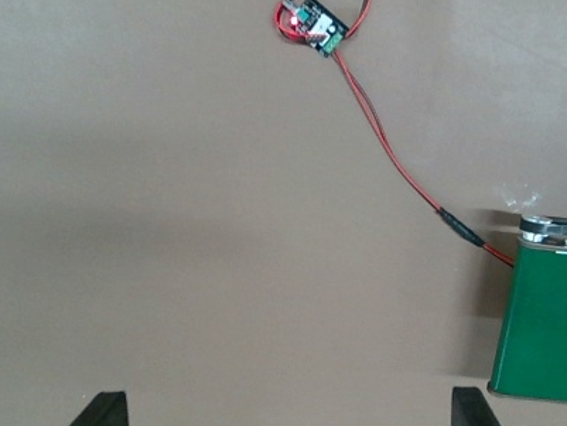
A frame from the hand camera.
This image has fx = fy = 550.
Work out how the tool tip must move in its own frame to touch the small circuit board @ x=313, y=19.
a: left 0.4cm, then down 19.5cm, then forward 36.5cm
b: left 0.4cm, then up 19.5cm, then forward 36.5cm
b
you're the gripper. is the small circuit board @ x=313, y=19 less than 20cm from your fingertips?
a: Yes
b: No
b
